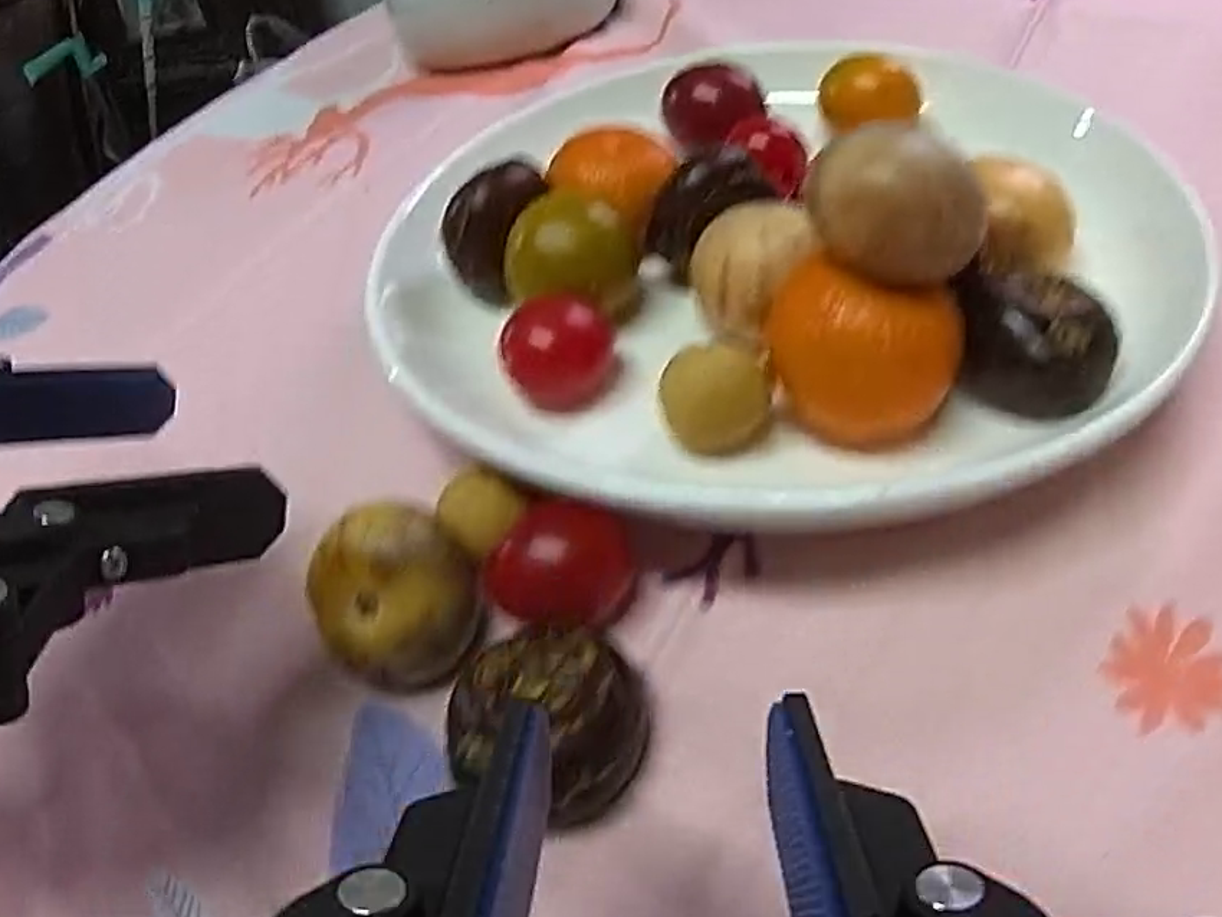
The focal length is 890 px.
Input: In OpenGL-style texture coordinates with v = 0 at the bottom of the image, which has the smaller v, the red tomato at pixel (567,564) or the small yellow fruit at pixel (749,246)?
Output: the red tomato
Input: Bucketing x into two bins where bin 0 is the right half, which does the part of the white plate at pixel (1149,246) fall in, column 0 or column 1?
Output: column 0
